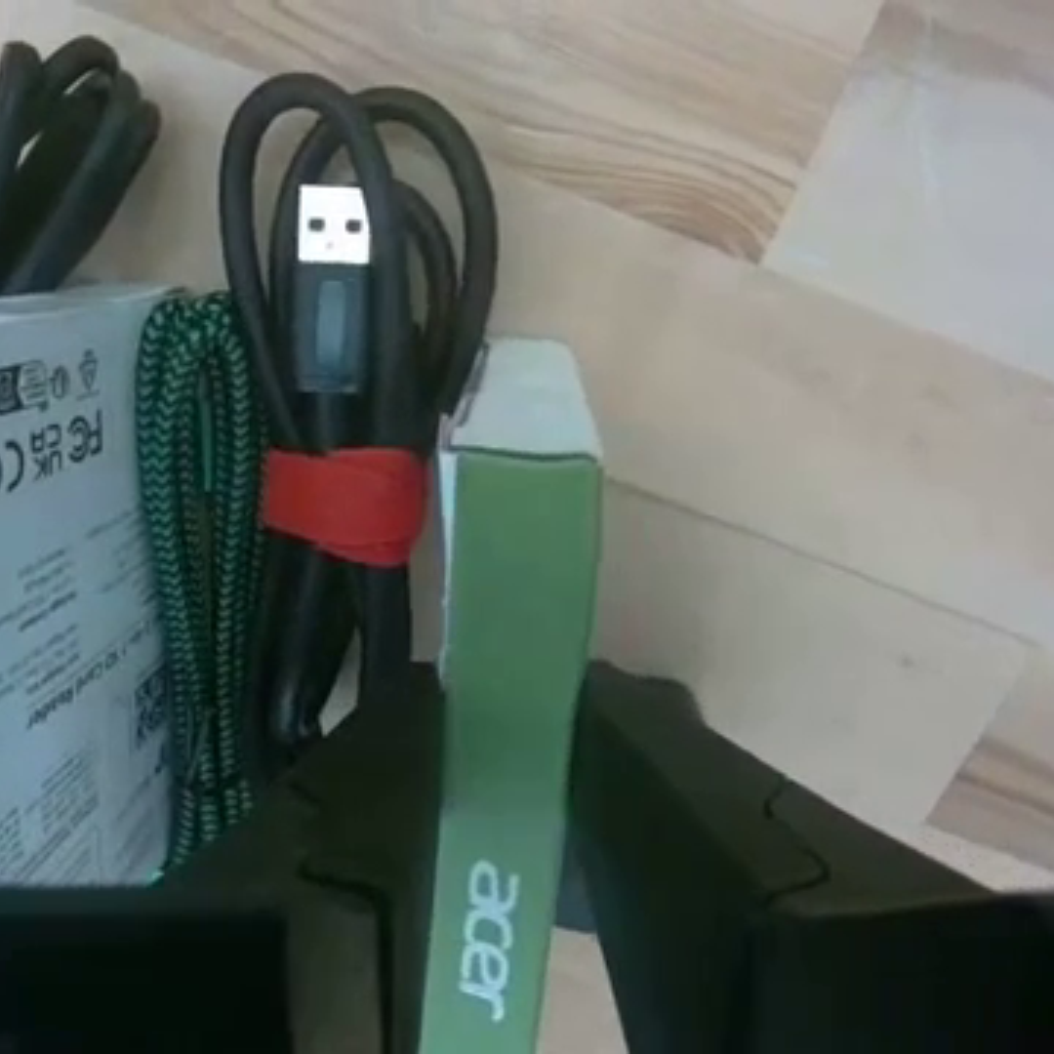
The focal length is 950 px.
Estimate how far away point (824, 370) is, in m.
0.164
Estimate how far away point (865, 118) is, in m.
0.151
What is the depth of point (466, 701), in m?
0.096
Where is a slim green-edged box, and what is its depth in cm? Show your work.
Pixel: (522, 478)
Edge pixels: (446, 695), (575, 699)
Span in the image = sqrt((575 - 446)^2 + (699 - 695)^2) = 129 px
Physical span: about 1.3 cm
Depth = focal length * physical span / span in the image = 950 * 1.3 / 129 = 9.6 cm
